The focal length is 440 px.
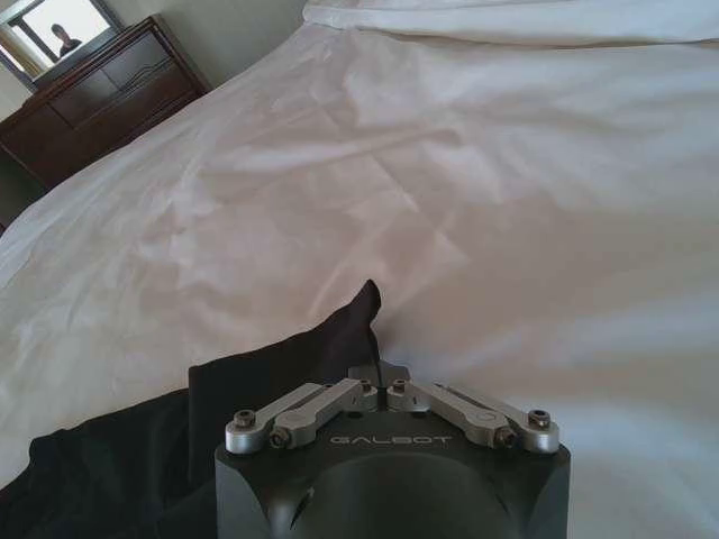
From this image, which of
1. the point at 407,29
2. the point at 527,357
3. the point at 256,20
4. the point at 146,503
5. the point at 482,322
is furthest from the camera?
the point at 256,20

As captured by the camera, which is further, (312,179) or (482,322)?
(312,179)

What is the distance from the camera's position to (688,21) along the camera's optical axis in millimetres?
285

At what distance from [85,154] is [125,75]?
53.9 cm

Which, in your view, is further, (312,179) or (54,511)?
(312,179)

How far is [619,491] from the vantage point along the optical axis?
156mm

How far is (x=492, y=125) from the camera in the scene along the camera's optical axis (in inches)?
14.74

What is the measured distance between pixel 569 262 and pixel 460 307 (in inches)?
2.52

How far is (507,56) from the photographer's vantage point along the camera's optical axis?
40.9 centimetres

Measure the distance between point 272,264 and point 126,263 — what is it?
277 mm

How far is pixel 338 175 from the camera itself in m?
0.47

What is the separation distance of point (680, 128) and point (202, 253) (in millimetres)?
439

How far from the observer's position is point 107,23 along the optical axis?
270.6 cm

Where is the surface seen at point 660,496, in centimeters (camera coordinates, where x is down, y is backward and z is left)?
(7.7, -15.0, -10.5)

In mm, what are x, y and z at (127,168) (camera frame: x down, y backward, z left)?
(-240, -1003, 519)

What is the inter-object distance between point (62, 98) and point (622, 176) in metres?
3.01

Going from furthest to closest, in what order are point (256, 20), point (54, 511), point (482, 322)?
point (256, 20) > point (54, 511) > point (482, 322)

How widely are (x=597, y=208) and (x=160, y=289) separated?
0.43 metres

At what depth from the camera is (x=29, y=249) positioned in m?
0.92

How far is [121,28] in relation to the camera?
108.30 inches

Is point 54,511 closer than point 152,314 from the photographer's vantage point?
Yes

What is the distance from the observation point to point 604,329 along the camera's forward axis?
19.5cm

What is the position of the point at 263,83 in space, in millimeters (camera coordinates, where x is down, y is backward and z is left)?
(-403, -928, 192)
